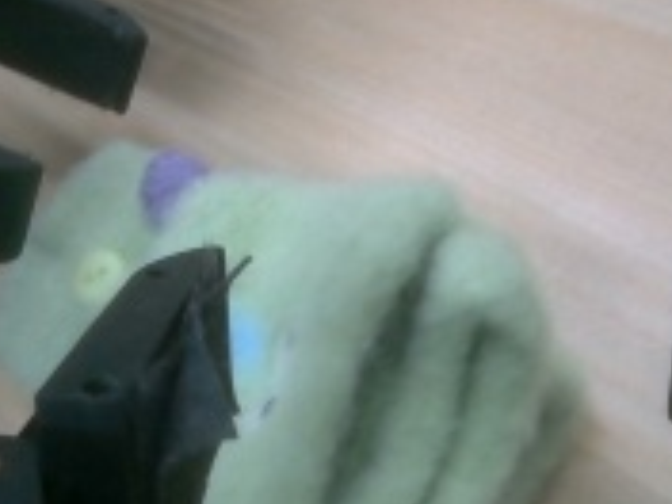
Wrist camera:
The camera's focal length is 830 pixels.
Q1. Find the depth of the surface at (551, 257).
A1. Around 173 millimetres.

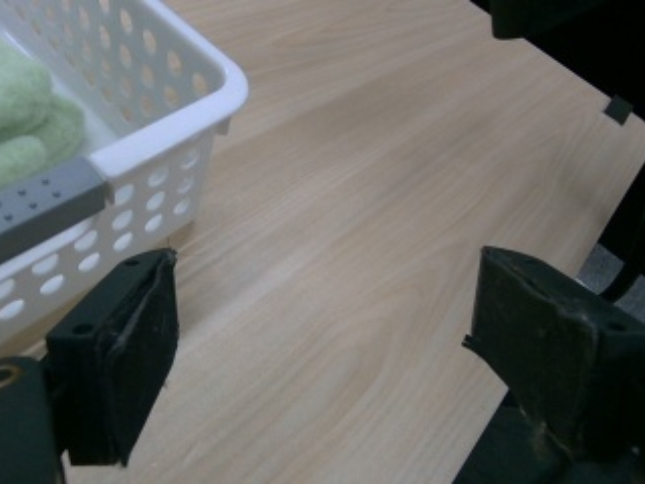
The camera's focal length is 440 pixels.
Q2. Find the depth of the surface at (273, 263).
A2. Around 211 millimetres.

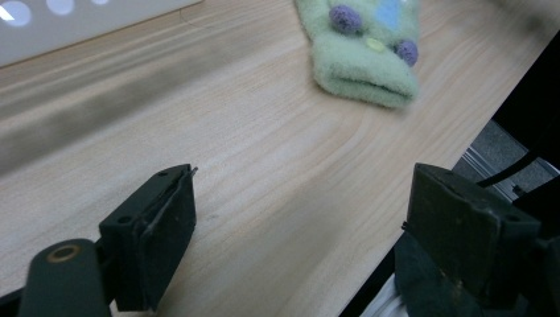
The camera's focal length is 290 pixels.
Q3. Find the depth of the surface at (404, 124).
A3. Around 166 millimetres.

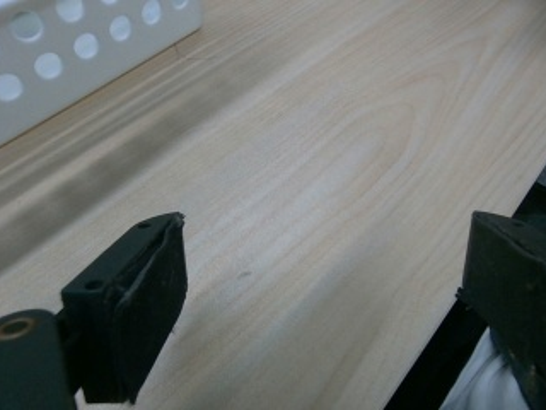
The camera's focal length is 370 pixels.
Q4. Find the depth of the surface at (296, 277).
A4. Around 124 millimetres.

